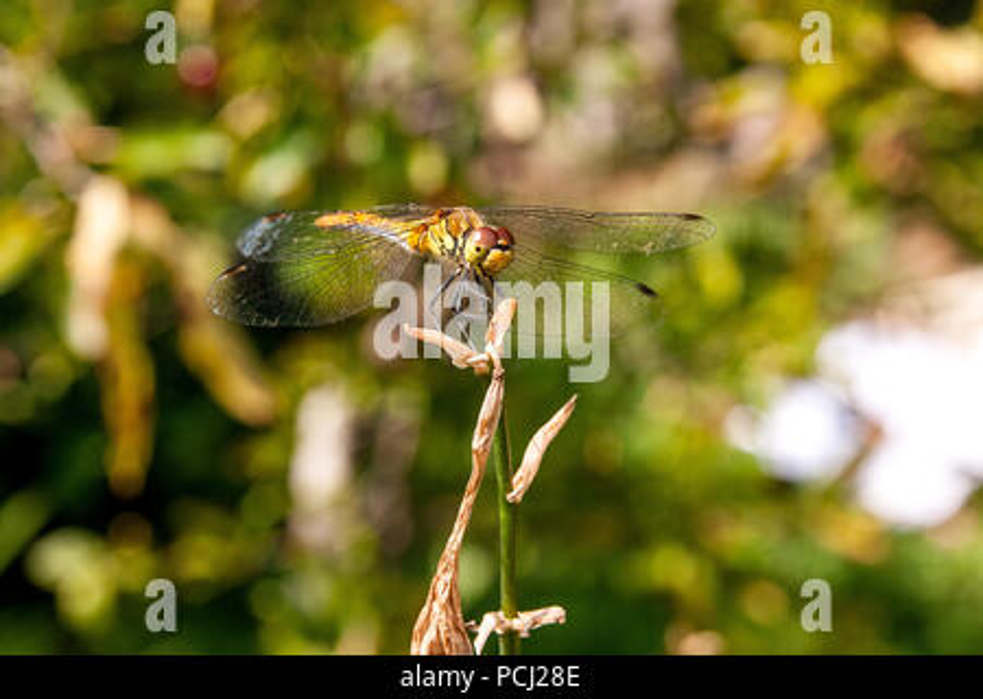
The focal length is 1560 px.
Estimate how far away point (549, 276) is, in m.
0.22
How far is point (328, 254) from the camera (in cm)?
21.8
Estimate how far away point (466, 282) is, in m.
0.19
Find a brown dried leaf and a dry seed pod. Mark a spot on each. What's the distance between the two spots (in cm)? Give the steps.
Brown dried leaf: at (538, 451), depth ≈ 15.5 cm
Dry seed pod: at (444, 582), depth ≈ 15.7 cm
Difference across the image ≈ 1.6 cm
Depth difference = 15.7 - 15.5 = 0.2 cm
Distance = √(difference across the image² + depth difference²) = √(1.6² + 0.2²) = 1.6 cm
